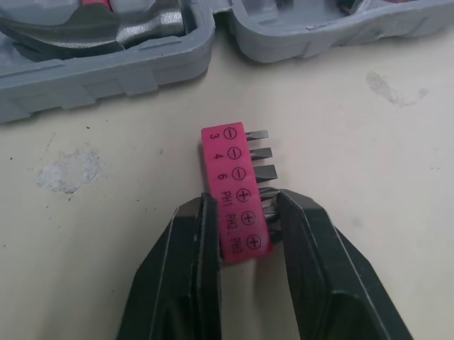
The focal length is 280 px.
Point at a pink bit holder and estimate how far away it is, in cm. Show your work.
Location: (229, 159)
Edges: (220, 125), (249, 259)
Size in the image = √((249 - 220)² + (259 - 125)²) = 137 px
Real size ≈ 4.6 cm
Distance = focal length × real size / size in the image = 280 × 4.6 / 137 = 9.4 cm
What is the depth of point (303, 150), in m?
0.109
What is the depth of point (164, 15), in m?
0.104
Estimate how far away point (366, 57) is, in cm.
12.5
